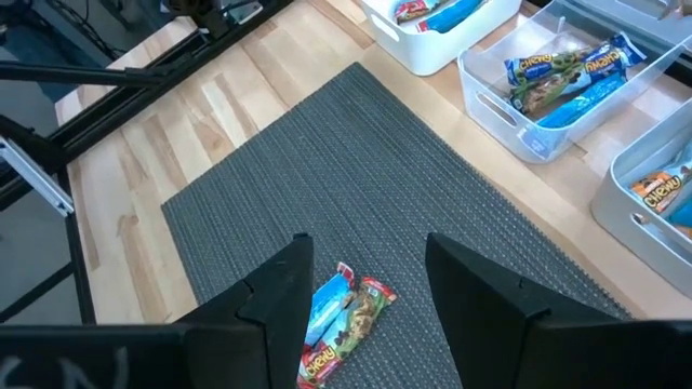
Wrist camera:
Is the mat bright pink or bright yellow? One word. Grey
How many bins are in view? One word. Three
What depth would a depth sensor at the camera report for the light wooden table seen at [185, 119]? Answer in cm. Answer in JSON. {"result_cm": 57.5}
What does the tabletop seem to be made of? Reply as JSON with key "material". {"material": "wood"}
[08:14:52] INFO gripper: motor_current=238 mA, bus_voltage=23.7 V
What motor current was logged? 238 mA
